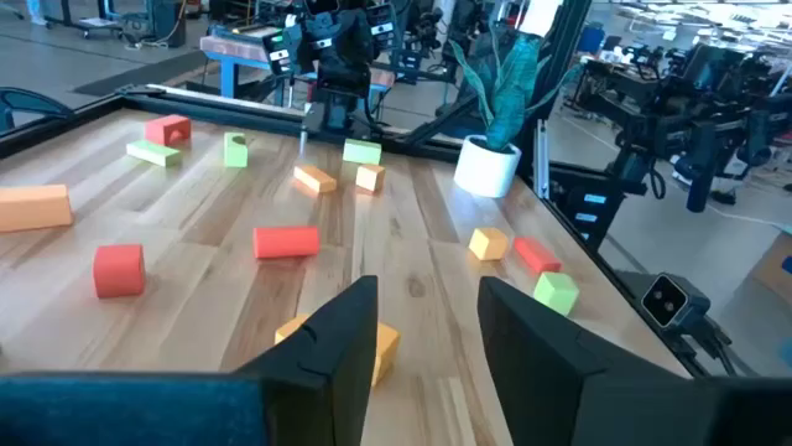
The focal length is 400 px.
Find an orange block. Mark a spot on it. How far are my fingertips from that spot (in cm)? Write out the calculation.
Where the fingertips would meet: at (435, 296), depth ≈ 11.0 cm
Orange block: at (34, 206), depth ≈ 35.5 cm
Ahead = object depth - fingertip depth = 35.5 - 11.0 = 24.5 cm
Right of the fingertips ≈ -33.7 cm
Down from the fingertips ≈ -3.7 cm
Total distance = √(ahead² + right² + down²) = √(24.5² + (-33.7)² + (-3.7)²) = 41.8 cm
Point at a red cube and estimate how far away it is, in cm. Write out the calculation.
Location: (119, 268)
Opposite edges: (117, 245), (120, 296)
Size in the image = √((120 - 117)² + (296 - 245)²) = 51 px
Actual size ≈ 4.0 cm
Depth = focal length × actual size / size in the image = 400 × 4.0 / 51 = 31.4 cm
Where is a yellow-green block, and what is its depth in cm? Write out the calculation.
Location: (557, 291)
Opposite edges: (538, 281), (575, 300)
Size in the image = √((575 - 538)² + (300 - 281)²) = 42 px
Actual size ≈ 4.0 cm
Depth = focal length × actual size / size in the image = 400 × 4.0 / 42 = 38.1 cm
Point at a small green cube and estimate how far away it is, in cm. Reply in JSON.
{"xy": [235, 156], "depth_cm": 56.8}
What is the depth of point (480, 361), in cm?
33.3
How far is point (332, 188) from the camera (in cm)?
56.0
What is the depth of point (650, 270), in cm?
255.4
